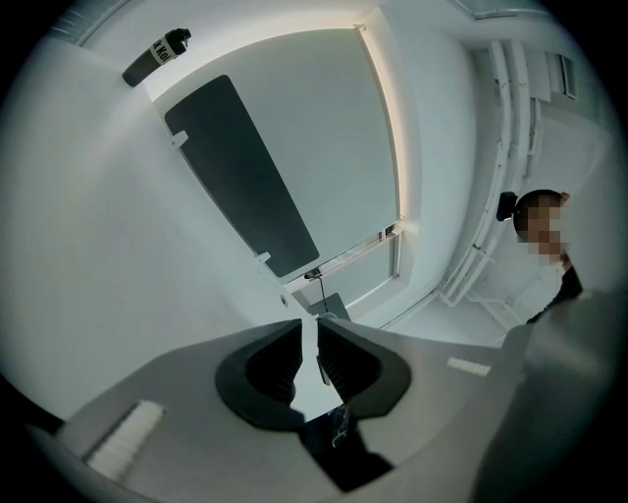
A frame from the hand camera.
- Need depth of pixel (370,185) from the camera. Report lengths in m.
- 0.818 m.
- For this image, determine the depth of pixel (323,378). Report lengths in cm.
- 55.7 cm, roughly.
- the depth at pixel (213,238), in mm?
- Its depth is about 382 mm.
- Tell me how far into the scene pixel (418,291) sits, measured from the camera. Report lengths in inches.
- 75.9 in from the camera.
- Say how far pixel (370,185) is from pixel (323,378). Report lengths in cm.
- approx 106.5 cm
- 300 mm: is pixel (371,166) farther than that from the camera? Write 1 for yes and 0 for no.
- 1
